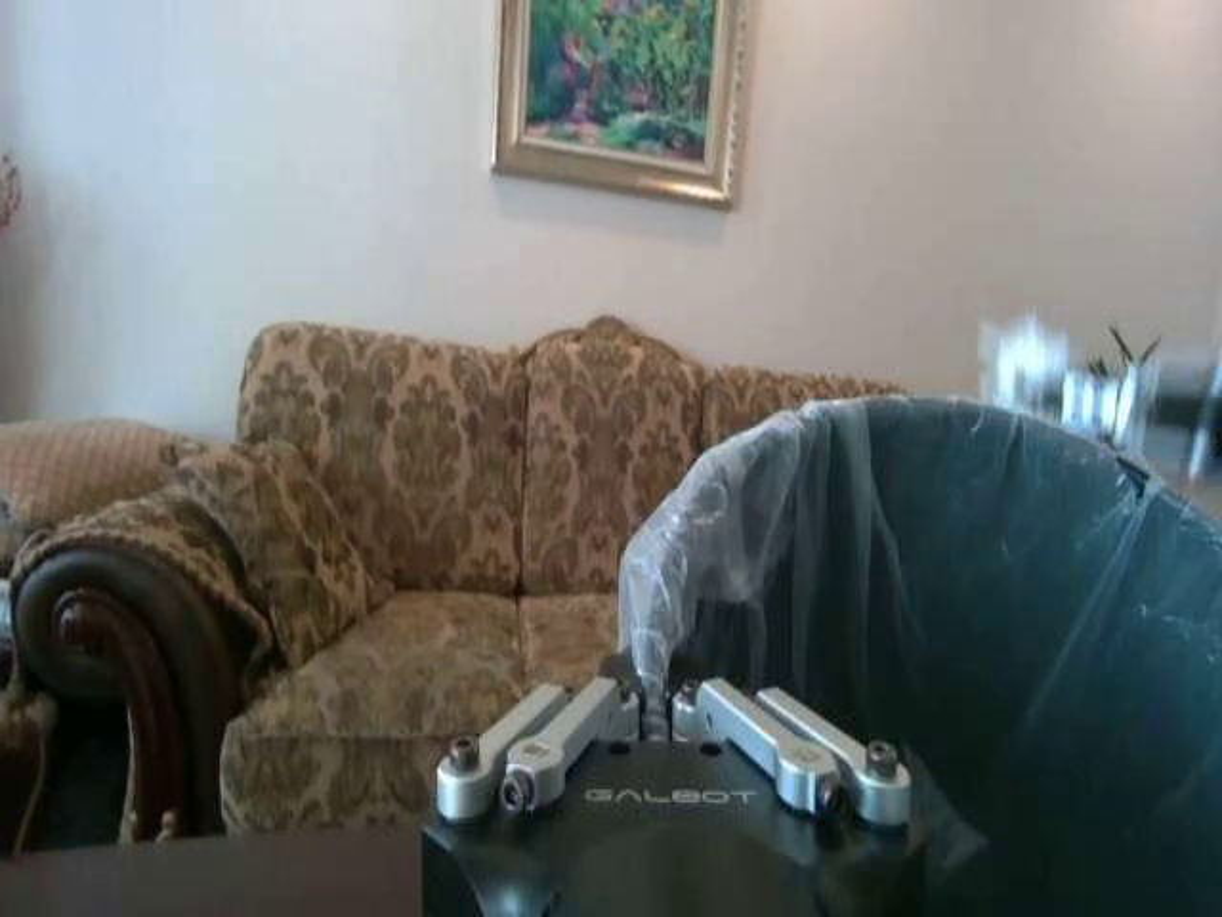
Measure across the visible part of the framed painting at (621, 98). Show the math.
Physical span ≈ 79.9 cm
Edges: (499, 92), (739, 104)
Span in the image = √((739 - 499)² + (104 - 92)²) = 240 px
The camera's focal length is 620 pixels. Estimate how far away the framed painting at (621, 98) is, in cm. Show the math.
Depth = focal length × physical span / span in the image = 620 × 79.9 / 240 = 206.4 cm
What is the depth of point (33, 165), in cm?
175.1
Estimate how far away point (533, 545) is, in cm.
175.5
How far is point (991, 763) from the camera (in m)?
0.298
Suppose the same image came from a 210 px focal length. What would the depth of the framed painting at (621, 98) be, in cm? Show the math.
Depth = focal length × physical span / span in the image = 210 × 79.9 / 240 = 69.9 cm
